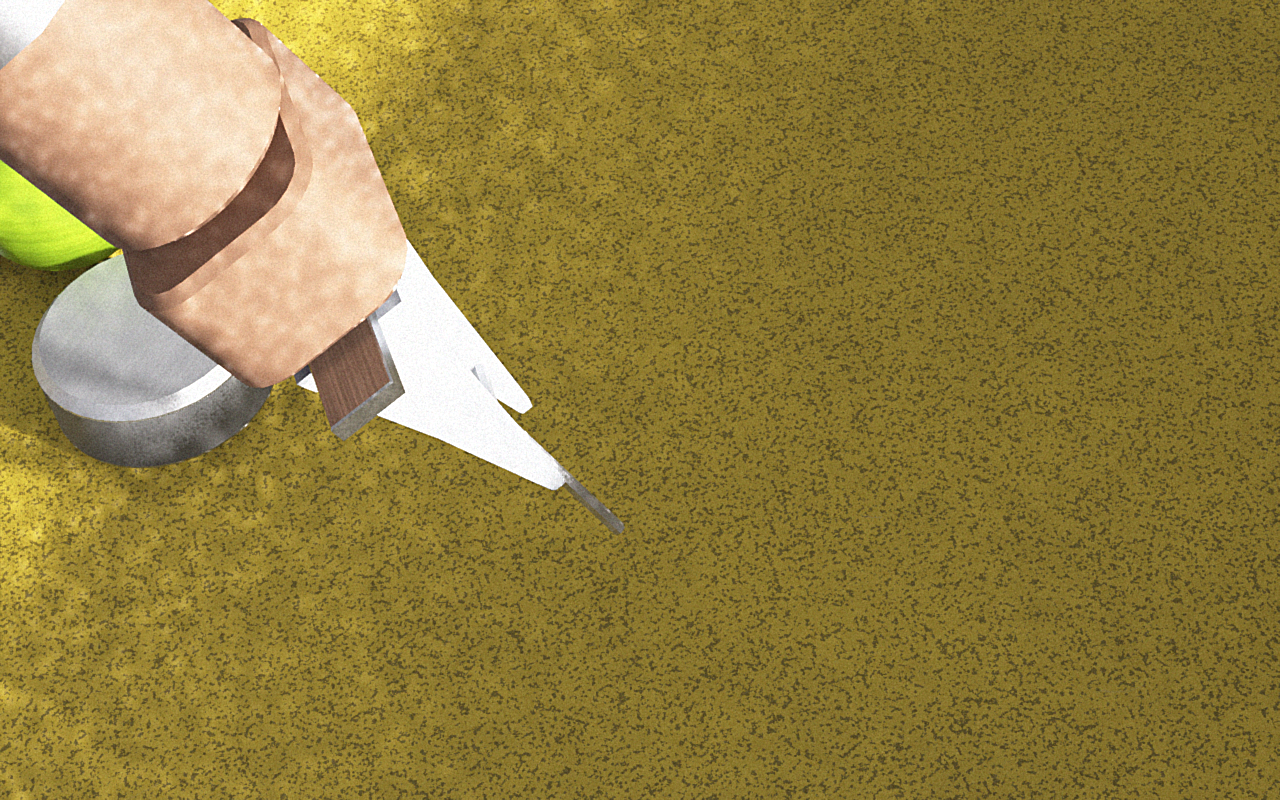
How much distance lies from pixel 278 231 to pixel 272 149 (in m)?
0.024

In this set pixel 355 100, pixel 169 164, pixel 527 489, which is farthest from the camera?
pixel 355 100

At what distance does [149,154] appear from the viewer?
0.547 meters

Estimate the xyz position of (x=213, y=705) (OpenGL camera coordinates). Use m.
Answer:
(-0.142, -0.102, -0.792)

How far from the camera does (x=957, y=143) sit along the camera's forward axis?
918 mm

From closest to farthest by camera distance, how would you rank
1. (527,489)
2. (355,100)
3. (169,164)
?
(169,164) < (527,489) < (355,100)

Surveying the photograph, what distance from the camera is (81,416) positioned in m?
0.842

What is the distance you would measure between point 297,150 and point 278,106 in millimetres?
14

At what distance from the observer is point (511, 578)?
811 mm

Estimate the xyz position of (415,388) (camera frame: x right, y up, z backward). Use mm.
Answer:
(-58, 3, -619)

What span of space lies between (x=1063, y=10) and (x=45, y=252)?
1.356ft

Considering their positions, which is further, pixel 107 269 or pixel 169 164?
pixel 107 269

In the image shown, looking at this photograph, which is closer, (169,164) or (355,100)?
(169,164)

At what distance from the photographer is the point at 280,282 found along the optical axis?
0.567 metres

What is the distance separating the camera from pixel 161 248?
0.573 metres

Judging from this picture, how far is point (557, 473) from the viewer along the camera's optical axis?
67.4 cm

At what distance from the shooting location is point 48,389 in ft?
2.788

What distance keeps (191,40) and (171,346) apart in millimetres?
318

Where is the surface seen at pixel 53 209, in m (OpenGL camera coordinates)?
(-0.219, 0.071, -0.885)

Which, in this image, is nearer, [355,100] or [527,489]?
[527,489]

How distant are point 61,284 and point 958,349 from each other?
35.1cm

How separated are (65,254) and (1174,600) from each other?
0.429m

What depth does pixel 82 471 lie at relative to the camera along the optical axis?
866 mm
